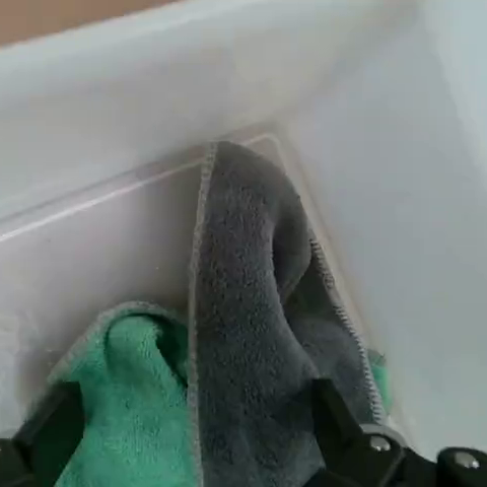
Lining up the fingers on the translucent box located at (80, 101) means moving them 1.0 inches to the left and 3.8 inches up.
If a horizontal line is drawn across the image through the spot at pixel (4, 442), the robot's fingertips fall above it.
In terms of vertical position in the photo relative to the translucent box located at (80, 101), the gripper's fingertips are further down.
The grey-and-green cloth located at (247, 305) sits 1.6 inches from the gripper's fingertips.
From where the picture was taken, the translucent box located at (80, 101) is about 3.7 inches away.
